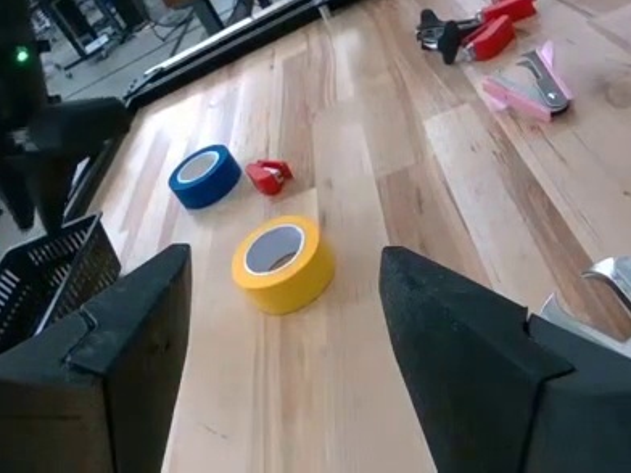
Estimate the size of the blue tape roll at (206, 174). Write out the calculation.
True size: about 5.6 cm
Edges: (179, 197), (230, 158)
Size in the image = sqrt((230 - 179)^2 + (197 - 158)^2) = 64 px
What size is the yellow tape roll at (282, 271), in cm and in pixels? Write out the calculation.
True size: about 5.7 cm
Edges: (251, 297), (319, 230)
Size in the image = sqrt((319 - 251)^2 + (297 - 230)^2) = 95 px
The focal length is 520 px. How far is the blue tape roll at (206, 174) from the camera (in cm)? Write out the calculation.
Depth = focal length * true size / size in the image = 520 * 5.6 / 64 = 45.5 cm
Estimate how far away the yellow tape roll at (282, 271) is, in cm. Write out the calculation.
Depth = focal length * true size / size in the image = 520 * 5.7 / 95 = 31.2 cm
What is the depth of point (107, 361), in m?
0.061
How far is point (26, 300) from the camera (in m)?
0.447
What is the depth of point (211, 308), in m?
0.349
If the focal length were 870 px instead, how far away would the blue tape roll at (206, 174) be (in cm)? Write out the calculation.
Depth = focal length * true size / size in the image = 870 * 5.6 / 64 = 76.1 cm
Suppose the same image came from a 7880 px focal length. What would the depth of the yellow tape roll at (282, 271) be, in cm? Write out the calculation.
Depth = focal length * true size / size in the image = 7880 * 5.7 / 95 = 472.8 cm
